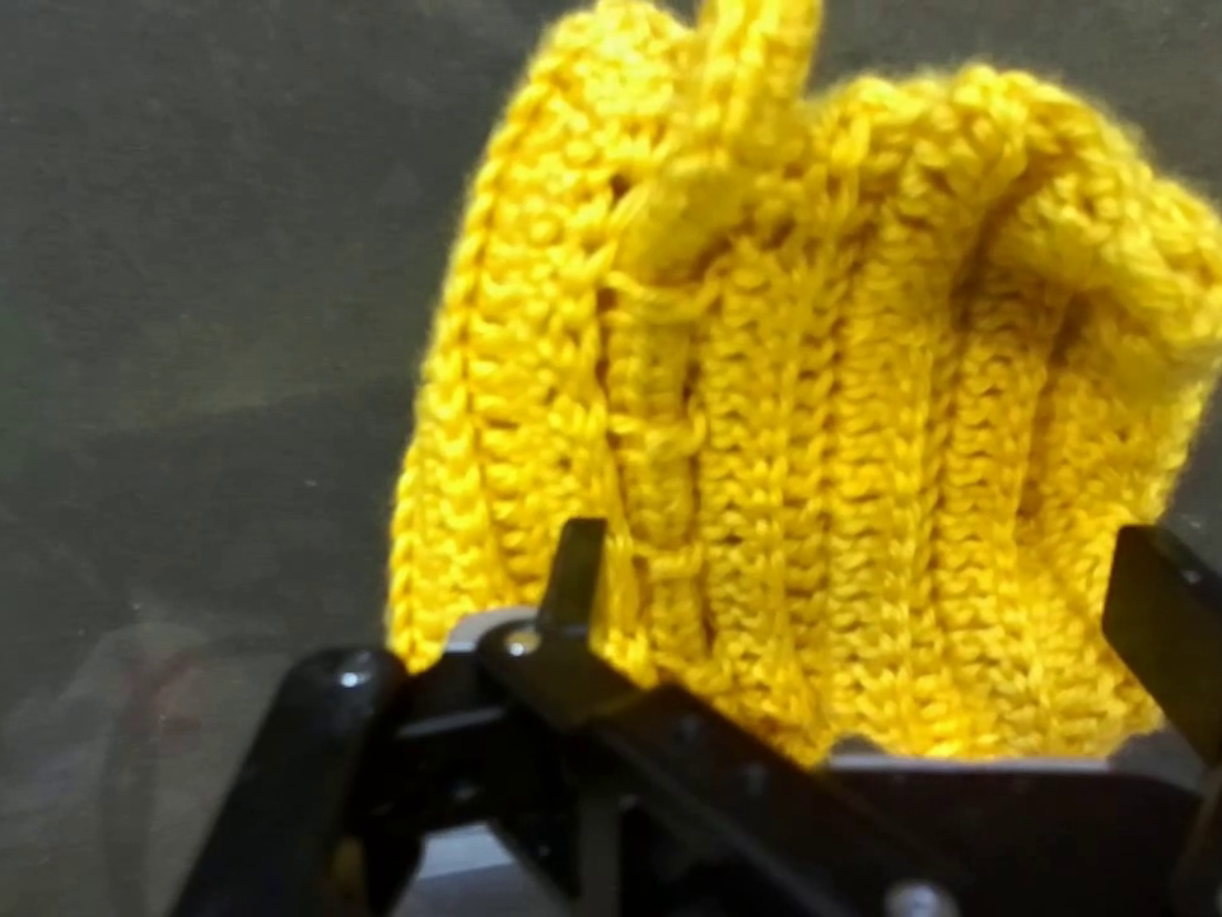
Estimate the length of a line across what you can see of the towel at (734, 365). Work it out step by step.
Actual span ≈ 13.6 cm
Endpoints: (443, 300), (1183, 465)
Span in the image = √((1183 - 443)² + (465 - 300)²) = 758 px
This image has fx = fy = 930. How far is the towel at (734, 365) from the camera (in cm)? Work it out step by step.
Depth = focal length × actual span / span in the image = 930 × 13.6 / 758 = 16.7 cm
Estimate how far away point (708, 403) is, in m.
0.165
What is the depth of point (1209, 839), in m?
0.076
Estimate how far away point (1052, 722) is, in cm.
18.1
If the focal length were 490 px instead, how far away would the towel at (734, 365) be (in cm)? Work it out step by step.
Depth = focal length × actual span / span in the image = 490 × 13.6 / 758 = 8.8 cm
